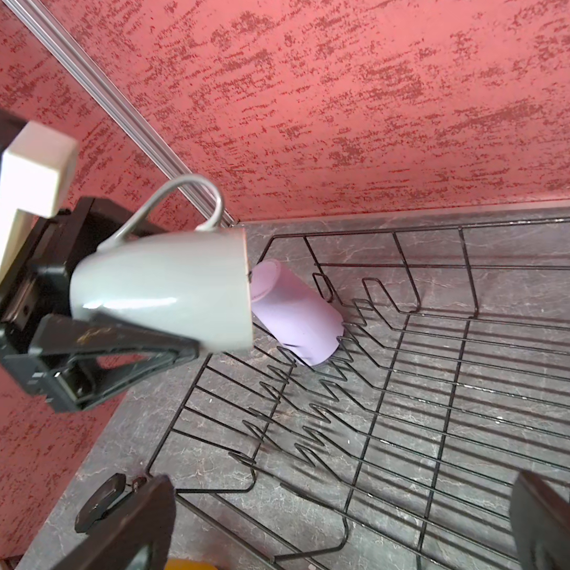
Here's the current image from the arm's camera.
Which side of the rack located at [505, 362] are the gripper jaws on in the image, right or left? left
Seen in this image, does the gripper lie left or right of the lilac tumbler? right
